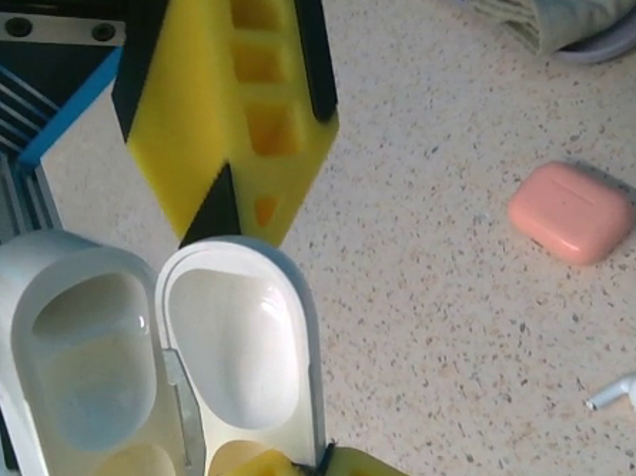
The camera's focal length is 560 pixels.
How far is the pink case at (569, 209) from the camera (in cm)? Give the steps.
True size ≈ 5.9 cm
Opposite edges: (522, 184), (623, 238)
Size in the image = √((623 - 522)² + (238 - 184)²) = 115 px
Distance from the camera = focal length × true size / size in the image = 560 × 5.9 / 115 = 28.7 cm
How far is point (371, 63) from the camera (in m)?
0.43
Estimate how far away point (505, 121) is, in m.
0.35
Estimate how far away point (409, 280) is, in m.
0.34
